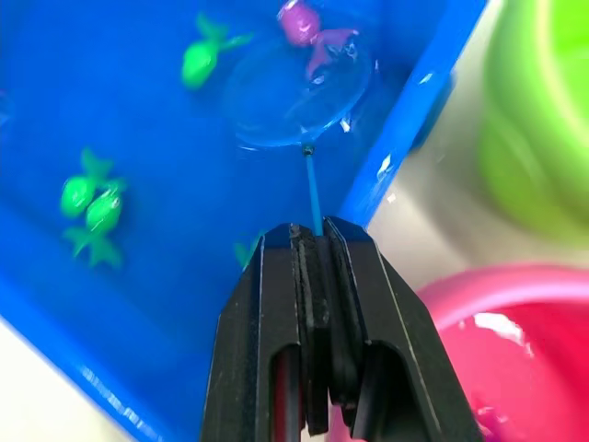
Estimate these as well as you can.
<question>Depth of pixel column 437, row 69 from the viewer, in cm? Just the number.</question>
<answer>10.5</answer>
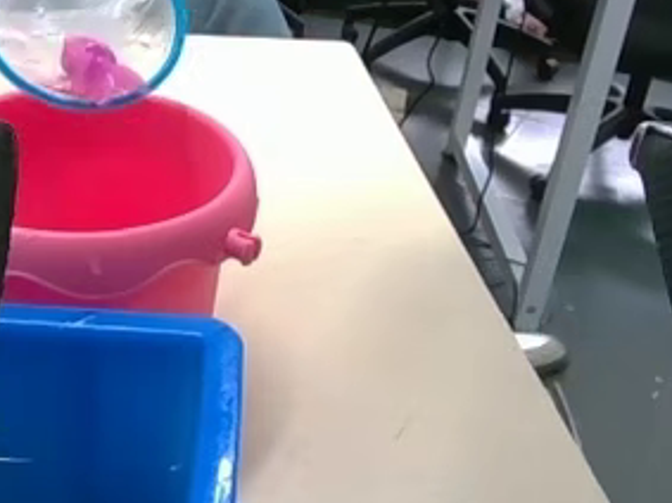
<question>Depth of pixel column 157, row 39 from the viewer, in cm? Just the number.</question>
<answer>34.1</answer>
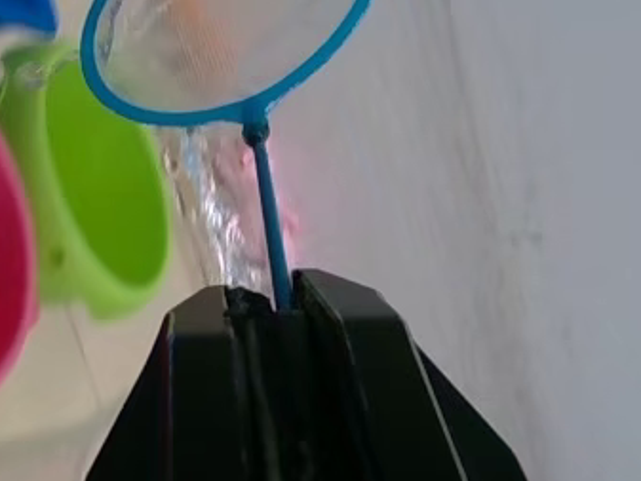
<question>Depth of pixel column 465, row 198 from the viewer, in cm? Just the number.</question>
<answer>80.8</answer>
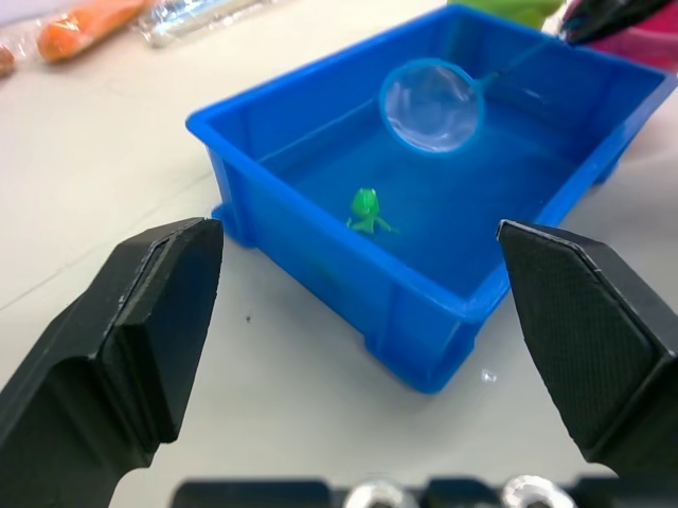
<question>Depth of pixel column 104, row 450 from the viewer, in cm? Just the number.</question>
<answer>6.1</answer>
